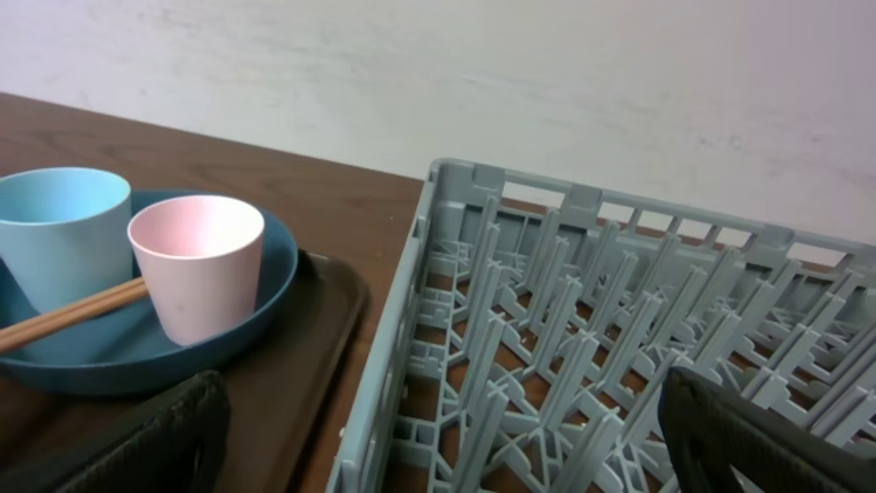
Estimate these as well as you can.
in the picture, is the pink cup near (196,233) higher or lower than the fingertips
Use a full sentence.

The pink cup near (196,233) is higher in the picture.

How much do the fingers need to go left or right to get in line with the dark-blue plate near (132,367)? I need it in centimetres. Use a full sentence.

Taken left-right from the claw, the dark-blue plate near (132,367) is located 16.0 centimetres to the left.

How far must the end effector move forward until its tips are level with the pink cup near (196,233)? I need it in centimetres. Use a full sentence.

The approach depth from the fingertips to the pink cup near (196,233) is about 20.8 centimetres.

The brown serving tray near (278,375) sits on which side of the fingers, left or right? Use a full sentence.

The side of the gripper that the brown serving tray near (278,375) is on is the left.

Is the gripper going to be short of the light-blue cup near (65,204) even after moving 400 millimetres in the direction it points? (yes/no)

No

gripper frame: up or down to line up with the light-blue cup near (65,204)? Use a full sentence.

For pointing at the light-blue cup near (65,204), the required vertical shift in the gripper's frame is down.

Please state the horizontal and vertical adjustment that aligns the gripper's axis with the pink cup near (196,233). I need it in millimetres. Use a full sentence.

The alignment correction needed for the pink cup near (196,233) in gripper coordinates is 166 millimetres to the left and 49 millimetres down.

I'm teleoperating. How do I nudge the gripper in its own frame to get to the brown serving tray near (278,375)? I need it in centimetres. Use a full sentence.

Measured from the fingertips in the gripper's own frame, the brown serving tray near (278,375) lies 10.4 centimetres to the left, 12.9 centimetres down and 15.8 centimetres forward.

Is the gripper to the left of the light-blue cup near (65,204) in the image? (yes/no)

No

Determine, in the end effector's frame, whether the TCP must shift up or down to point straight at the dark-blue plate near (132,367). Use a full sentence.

In gripper coordinates, pointing straight at the dark-blue plate near (132,367) requires the gripper to move down.

